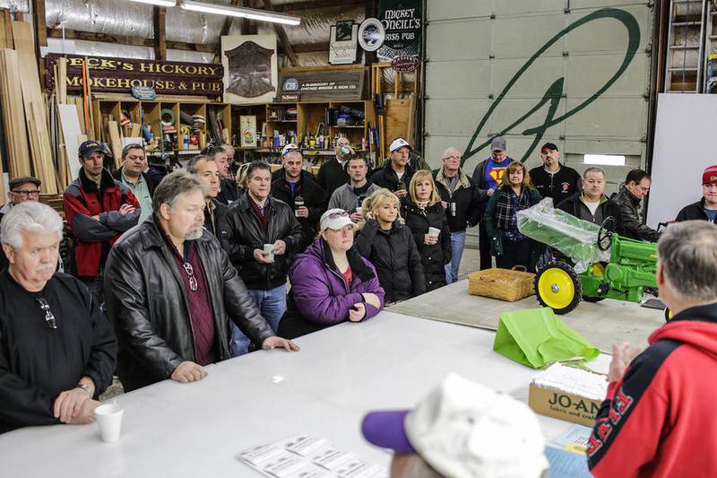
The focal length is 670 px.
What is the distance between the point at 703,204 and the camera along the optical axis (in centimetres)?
534

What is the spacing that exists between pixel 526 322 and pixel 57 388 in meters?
2.02

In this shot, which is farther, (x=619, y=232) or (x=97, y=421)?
(x=619, y=232)

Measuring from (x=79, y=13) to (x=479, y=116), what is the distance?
608cm

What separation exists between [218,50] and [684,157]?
25.7ft

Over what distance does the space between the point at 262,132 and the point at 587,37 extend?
18.7 feet

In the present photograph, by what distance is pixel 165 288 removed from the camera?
2.95 m

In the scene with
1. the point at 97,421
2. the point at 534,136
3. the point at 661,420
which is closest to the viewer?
the point at 661,420

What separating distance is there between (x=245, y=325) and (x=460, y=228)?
3846 mm

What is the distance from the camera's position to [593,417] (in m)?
2.32

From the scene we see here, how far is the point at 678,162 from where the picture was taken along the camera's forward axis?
26.2 ft

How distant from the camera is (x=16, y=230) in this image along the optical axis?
2.34 meters

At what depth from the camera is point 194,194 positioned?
9.87 ft

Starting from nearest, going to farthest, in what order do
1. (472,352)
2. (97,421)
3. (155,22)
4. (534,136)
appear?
(97,421)
(472,352)
(534,136)
(155,22)

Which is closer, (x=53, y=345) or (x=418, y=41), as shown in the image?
(x=53, y=345)

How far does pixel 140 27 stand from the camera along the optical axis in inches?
420

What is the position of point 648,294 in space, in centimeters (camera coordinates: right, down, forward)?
(189, 36, 436)

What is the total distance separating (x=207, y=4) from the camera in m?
8.16

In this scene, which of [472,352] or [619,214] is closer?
[472,352]

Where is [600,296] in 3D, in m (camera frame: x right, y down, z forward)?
(1.51, 0.36, 4.17)

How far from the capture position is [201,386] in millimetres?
2688

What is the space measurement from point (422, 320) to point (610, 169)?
5831mm

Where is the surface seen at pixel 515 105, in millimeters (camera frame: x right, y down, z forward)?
(2191, -1860, 9297)
